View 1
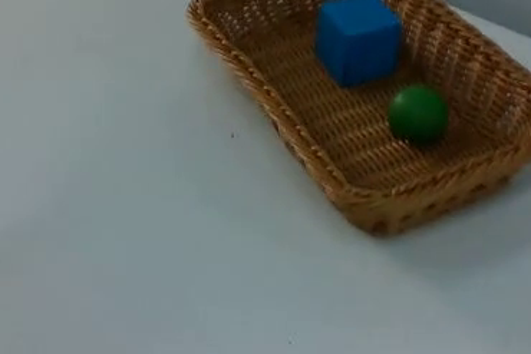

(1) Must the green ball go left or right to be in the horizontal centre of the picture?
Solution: left
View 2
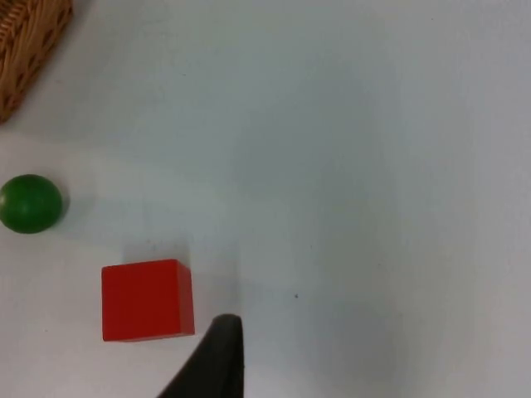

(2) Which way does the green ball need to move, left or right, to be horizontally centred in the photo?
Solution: right
